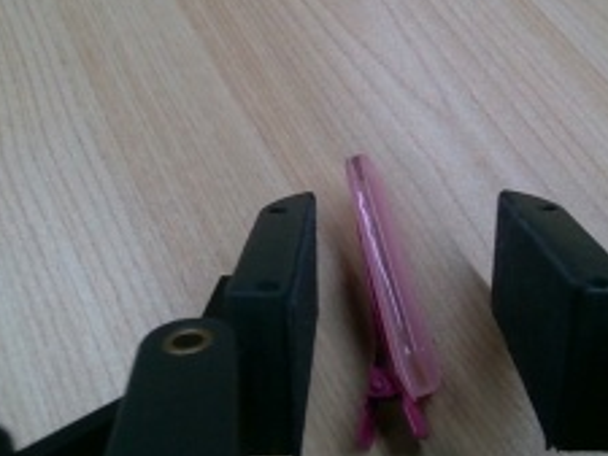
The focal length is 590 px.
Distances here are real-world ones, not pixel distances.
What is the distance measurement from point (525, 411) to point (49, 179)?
105 millimetres

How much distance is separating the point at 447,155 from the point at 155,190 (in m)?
0.062

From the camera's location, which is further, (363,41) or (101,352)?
(363,41)

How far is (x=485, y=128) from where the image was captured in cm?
12.4

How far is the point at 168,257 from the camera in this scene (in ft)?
0.391

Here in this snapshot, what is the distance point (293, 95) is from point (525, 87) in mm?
53

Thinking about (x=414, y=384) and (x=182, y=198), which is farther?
(x=182, y=198)

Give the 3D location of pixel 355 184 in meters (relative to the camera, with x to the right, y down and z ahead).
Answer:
(0.011, -0.009, 0.119)

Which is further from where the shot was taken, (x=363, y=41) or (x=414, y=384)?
(x=363, y=41)

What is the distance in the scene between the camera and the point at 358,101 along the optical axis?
0.131 meters

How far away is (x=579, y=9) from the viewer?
0.451 ft

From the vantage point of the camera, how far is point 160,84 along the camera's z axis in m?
0.138

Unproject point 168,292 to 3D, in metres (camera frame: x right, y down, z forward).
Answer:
(-0.025, 0.012, 0.116)

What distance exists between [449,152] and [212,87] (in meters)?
0.056

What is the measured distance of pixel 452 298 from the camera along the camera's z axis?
0.359 feet

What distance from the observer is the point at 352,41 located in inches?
5.48

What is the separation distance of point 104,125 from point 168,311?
0.047 metres

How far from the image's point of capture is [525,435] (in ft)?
0.323

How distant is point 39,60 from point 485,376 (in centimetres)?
12.3

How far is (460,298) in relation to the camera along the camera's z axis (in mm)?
109

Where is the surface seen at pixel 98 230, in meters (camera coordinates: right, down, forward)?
(-0.041, 0.000, 0.123)
